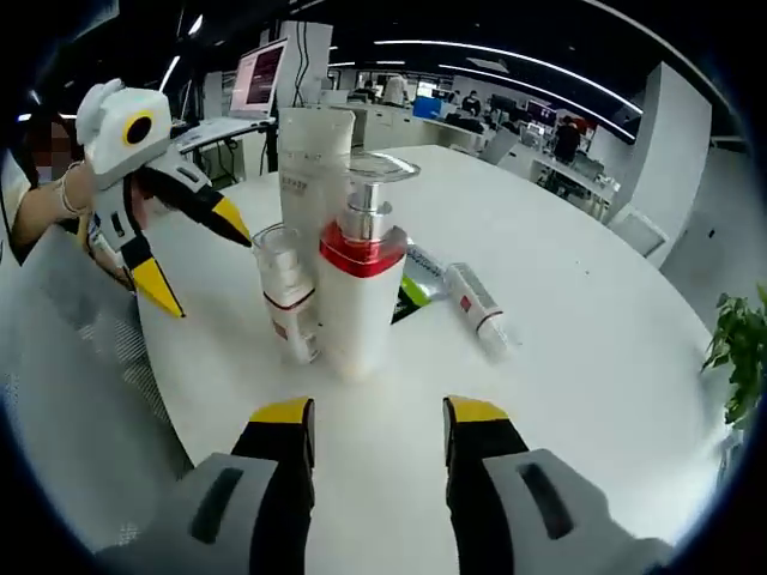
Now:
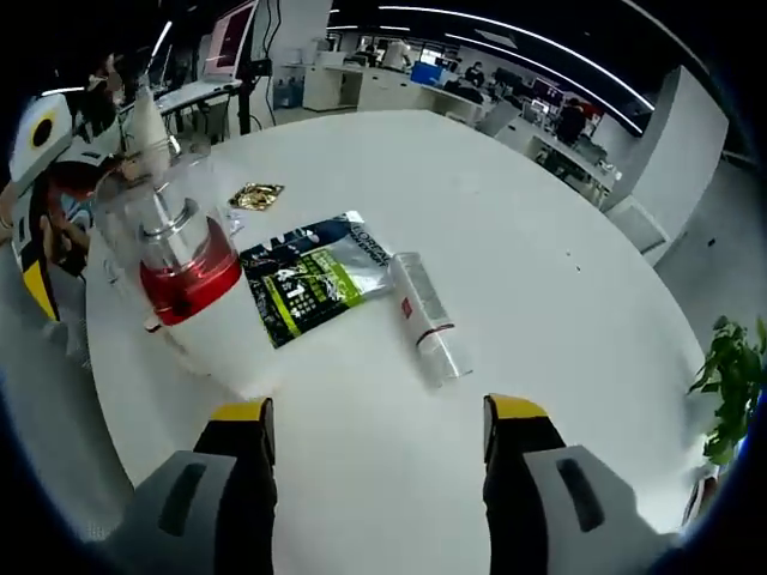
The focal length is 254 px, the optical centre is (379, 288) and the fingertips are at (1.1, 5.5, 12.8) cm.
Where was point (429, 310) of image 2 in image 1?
[483, 302]
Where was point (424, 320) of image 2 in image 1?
[481, 310]
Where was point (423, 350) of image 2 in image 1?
[482, 334]
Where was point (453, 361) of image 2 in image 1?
[508, 338]
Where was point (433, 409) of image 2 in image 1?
[493, 381]
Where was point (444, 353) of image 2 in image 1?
[498, 335]
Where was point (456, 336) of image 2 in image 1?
[505, 320]
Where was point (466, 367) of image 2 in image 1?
[519, 340]
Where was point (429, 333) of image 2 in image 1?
[486, 318]
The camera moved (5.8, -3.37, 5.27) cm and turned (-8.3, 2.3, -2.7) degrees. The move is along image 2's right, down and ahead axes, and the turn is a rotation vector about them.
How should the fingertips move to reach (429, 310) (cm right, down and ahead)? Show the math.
Same point in image 1: (483, 302)
Lens distortion: too large to triangulate
Depth ≈ 19.4 cm
Right of the camera = (x - centre x) · depth / focal length = (429 - 379) · 19.4 / 254 = 3.8 cm
Down from the camera = (y - centre y) · depth / focal length = (310 - 288) · 19.4 / 254 = 1.7 cm
From the fingertips = (right, down, depth) - fingertips = (3.8, 1.7, 19.4) - (1.1, 5.5, 12.8) = (2.7, -3.8, 6.6) cm
Between the fingers? no
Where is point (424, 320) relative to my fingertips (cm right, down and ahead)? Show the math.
Same point in image 1: (481, 310)
Lens distortion: too large to triangulate
Depth ≈ 19.1 cm
Right of the camera = (x - centre x) · depth / focal length = (424 - 379) · 19.1 / 254 = 3.4 cm
Down from the camera = (y - centre y) · depth / focal length = (320 - 288) · 19.1 / 254 = 2.4 cm
From the fingertips = (right, down, depth) - fingertips = (3.4, 2.4, 19.1) - (1.1, 5.5, 12.8) = (2.3, -3.1, 6.3) cm
Between the fingers? no
